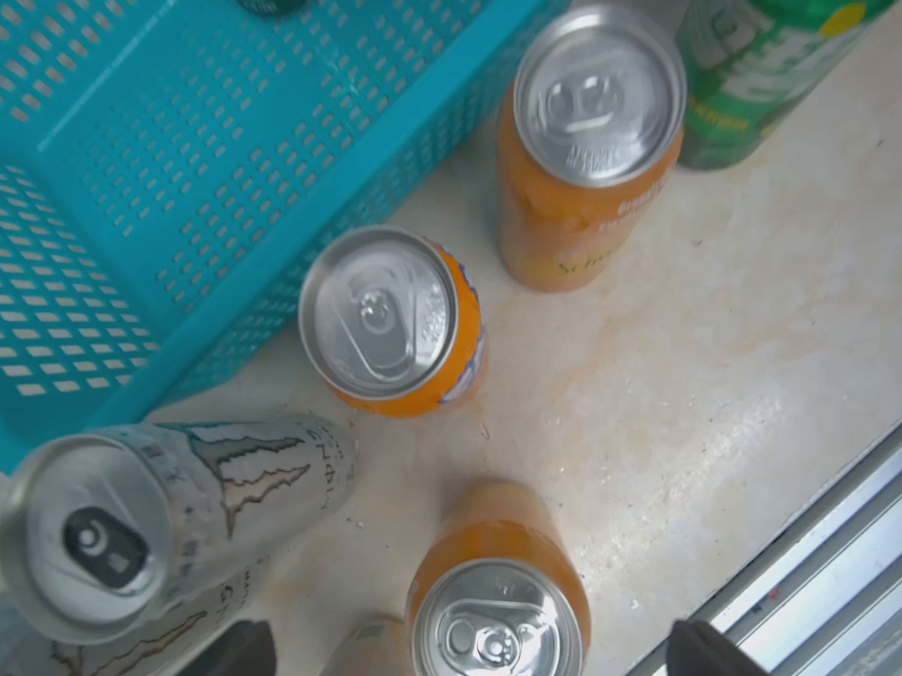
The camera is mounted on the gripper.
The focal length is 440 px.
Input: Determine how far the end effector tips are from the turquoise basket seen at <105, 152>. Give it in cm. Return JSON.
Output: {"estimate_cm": 33.7}
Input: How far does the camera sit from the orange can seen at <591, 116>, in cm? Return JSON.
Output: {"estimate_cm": 13.6}
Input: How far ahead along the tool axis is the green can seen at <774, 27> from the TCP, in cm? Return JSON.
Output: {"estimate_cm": 12.5}
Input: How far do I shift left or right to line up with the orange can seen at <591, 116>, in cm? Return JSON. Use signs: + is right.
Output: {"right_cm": 4.2}
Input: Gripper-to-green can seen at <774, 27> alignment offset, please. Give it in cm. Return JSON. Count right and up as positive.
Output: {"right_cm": 11.0, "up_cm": 12.3}
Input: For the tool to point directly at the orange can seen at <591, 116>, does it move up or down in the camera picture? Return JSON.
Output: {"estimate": "up"}
